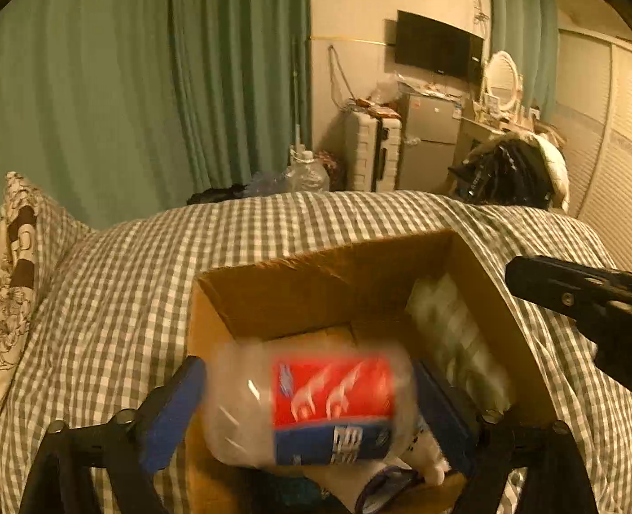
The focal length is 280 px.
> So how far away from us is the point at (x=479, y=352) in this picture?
About 19 centimetres
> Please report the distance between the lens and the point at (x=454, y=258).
About 22 centimetres
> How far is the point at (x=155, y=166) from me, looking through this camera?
About 128 centimetres
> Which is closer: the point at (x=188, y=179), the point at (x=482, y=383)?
The point at (x=482, y=383)
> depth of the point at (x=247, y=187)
About 164 centimetres
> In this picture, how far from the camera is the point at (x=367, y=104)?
About 156 centimetres
